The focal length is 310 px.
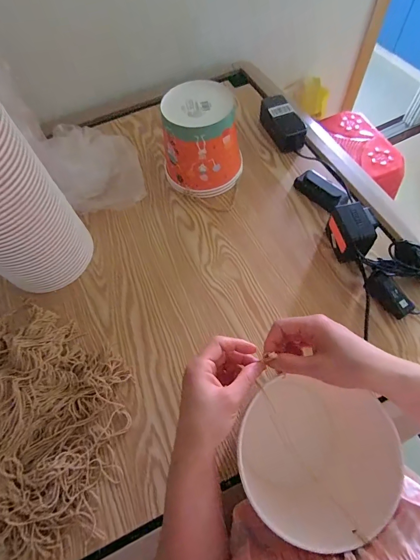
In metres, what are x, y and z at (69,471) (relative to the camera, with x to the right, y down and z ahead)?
(-0.185, 0.253, 0.414)

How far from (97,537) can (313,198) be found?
63.9 cm

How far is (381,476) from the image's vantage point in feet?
1.026

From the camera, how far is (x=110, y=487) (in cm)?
42.4

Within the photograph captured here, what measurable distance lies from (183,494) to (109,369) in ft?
0.762

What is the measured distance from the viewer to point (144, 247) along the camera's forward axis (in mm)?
593

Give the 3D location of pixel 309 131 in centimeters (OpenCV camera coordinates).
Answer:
(23.4, -34.9, 73.5)

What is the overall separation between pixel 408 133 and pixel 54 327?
2226mm

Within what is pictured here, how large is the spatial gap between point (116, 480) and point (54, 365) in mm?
183

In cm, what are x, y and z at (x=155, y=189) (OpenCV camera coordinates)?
(-11.4, -18.7, 65.0)

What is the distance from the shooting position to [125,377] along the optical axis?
483 mm

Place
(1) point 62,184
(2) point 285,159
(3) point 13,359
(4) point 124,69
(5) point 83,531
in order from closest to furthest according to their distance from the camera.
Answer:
(5) point 83,531 → (3) point 13,359 → (1) point 62,184 → (2) point 285,159 → (4) point 124,69

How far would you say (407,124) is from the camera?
1.795 meters

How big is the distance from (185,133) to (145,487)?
21.41 inches

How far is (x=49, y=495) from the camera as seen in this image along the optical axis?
15.70 inches

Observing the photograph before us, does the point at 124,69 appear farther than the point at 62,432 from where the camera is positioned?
Yes

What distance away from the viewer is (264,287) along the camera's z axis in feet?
1.782

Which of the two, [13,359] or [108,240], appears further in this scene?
[108,240]

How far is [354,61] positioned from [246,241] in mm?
1013

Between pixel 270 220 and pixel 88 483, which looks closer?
pixel 88 483

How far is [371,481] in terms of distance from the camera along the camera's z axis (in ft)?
1.029

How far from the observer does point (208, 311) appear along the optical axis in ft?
1.737

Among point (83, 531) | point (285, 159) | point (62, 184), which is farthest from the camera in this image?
point (285, 159)
